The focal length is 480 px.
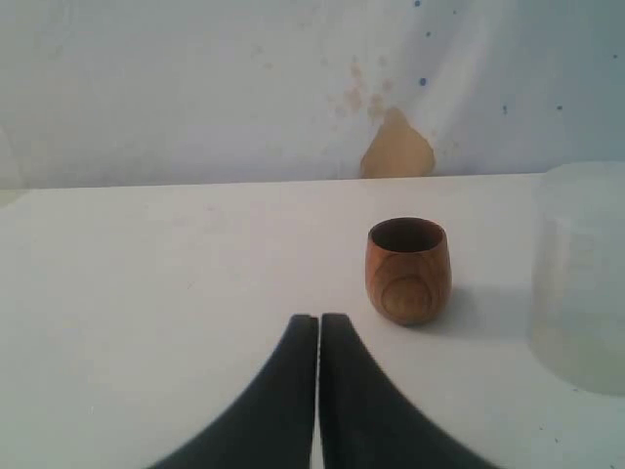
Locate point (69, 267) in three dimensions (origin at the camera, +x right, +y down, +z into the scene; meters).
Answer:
(-0.286, 0.064, 0.574)

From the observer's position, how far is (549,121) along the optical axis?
27.64 inches

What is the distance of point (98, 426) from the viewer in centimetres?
35.3

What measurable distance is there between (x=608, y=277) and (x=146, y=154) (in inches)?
26.95

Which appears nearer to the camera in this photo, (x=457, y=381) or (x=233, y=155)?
(x=457, y=381)

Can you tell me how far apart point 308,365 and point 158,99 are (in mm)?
751

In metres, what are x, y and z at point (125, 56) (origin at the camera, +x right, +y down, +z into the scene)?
(-0.285, -0.240, 0.743)

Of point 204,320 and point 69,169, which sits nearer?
point 204,320

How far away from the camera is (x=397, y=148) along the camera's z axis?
75.4 cm

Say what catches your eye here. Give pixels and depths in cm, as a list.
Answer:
- frosted plastic cup (582, 278): 45.8 cm
- brown wooden cup (408, 269): 38.8 cm

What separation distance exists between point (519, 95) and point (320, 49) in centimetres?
29.2

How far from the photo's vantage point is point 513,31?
658 millimetres

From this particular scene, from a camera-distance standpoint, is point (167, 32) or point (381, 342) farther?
point (167, 32)

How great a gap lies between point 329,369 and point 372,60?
66.5 cm

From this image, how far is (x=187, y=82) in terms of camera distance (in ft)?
2.467

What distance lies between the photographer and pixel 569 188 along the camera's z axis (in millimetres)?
661

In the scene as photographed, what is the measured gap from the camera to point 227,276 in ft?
1.722

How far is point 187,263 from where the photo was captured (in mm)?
559
